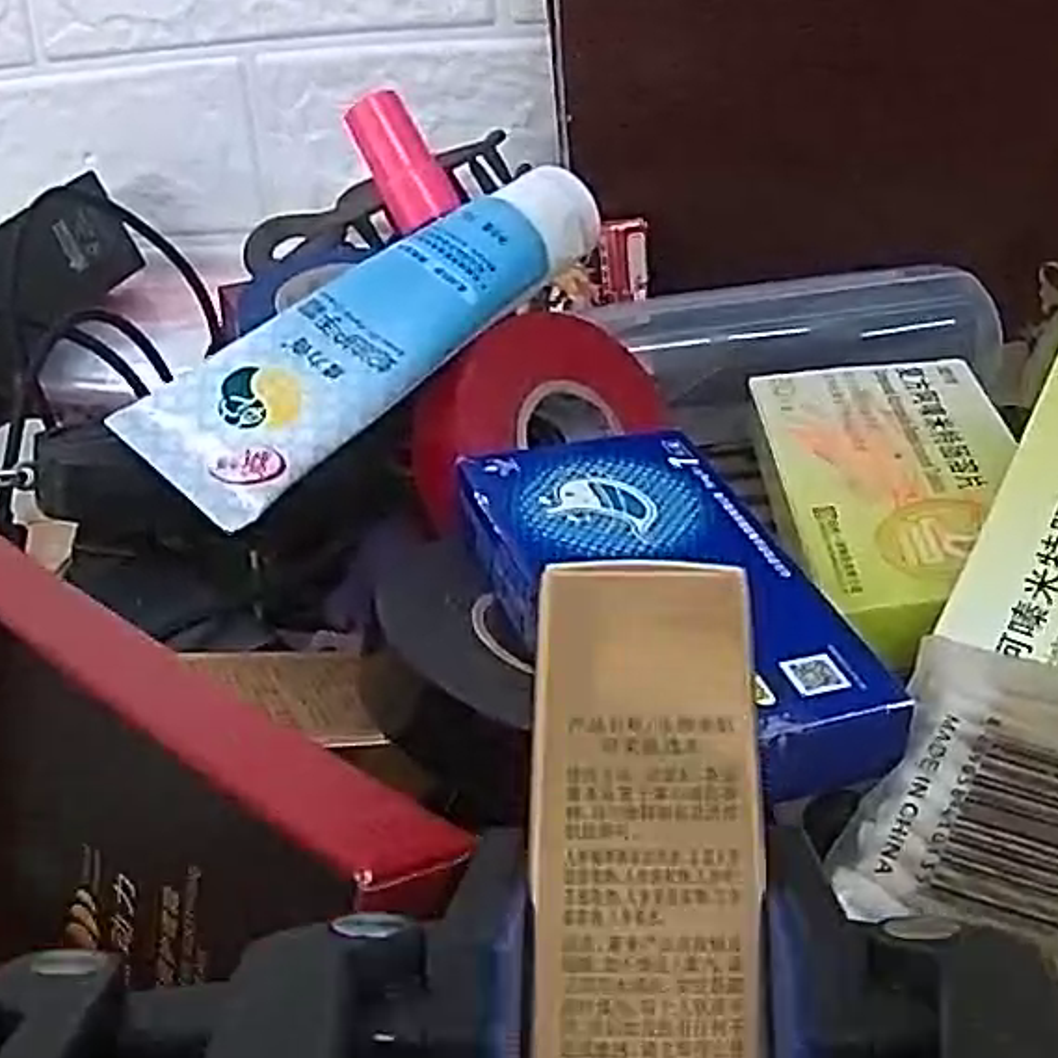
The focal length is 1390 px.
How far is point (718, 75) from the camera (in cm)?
35.3
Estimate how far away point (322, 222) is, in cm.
38.6
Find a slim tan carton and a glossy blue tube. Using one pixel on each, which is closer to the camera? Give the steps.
Slim tan carton: pixel (646, 913), depth ≈ 10.9 cm
Glossy blue tube: pixel (354, 372), depth ≈ 26.5 cm
Comparison: 10.9 < 26.5
Closer: slim tan carton
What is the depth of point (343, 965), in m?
0.090
